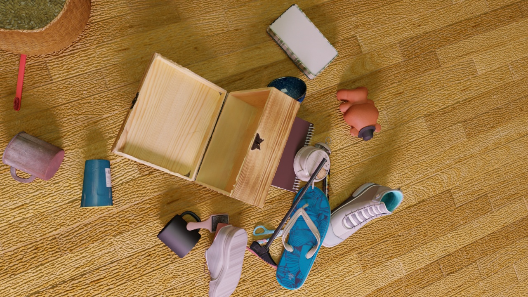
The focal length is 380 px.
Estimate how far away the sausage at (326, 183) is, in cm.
112.4
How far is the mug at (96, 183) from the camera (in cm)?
97.3
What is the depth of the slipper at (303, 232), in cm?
105.4
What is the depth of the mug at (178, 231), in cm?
101.2
